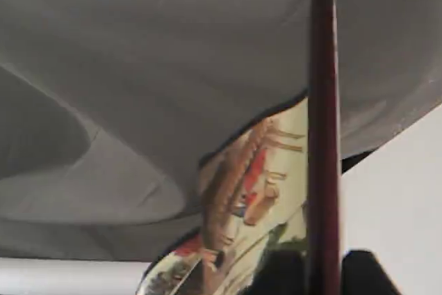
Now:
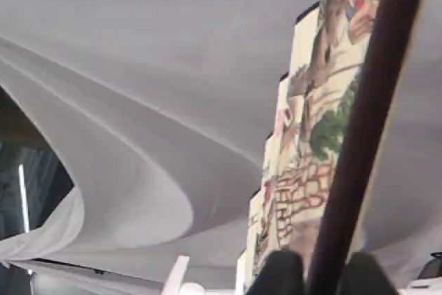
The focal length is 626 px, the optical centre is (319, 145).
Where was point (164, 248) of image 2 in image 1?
out of view
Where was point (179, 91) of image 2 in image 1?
out of view
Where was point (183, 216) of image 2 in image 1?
out of view
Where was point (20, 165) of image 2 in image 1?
out of view
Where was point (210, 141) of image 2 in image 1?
[12, 78]
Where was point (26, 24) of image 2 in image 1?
out of view
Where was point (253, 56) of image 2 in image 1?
out of view
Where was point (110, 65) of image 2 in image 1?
out of view
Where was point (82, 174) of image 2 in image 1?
out of view
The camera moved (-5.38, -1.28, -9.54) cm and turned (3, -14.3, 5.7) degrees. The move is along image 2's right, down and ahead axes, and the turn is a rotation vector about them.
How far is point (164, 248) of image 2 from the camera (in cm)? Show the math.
Same point in image 1: out of view, so can't triangulate
Depth by eye ~ 248.0 cm
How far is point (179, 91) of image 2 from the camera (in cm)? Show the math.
Same point in image 1: out of view, so can't triangulate
Depth by eye ~ 180.8 cm
